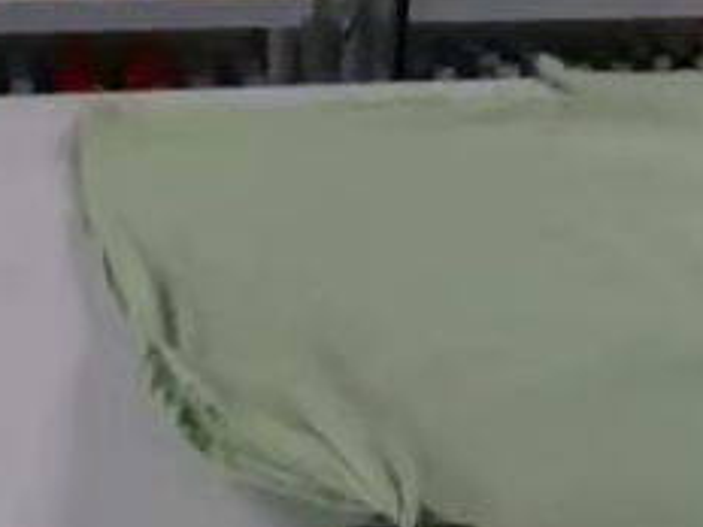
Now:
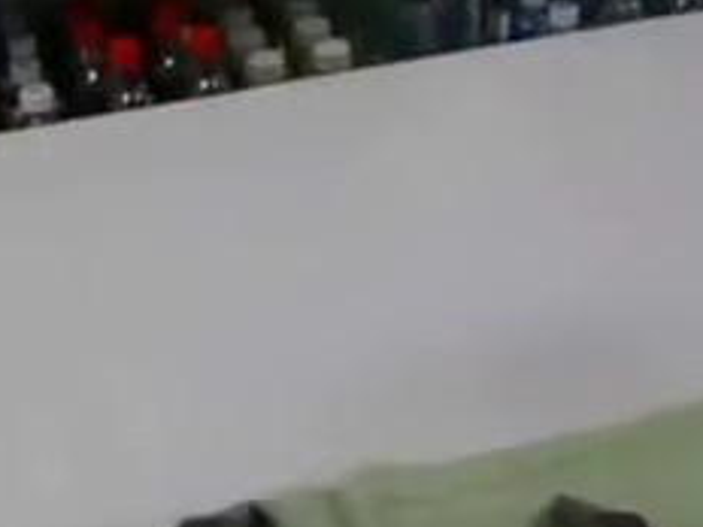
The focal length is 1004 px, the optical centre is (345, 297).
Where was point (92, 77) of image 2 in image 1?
hidden
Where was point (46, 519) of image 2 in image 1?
out of view
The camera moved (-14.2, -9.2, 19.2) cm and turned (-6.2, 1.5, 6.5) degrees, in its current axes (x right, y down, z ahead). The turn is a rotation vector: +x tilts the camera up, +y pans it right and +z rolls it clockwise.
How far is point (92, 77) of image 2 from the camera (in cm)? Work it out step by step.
Match in image 1: hidden, so can't triangulate
Depth by eye: about 94.2 cm
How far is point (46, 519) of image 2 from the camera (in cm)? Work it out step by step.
Match in image 1: out of view, so can't triangulate
Depth by eye: about 23.0 cm
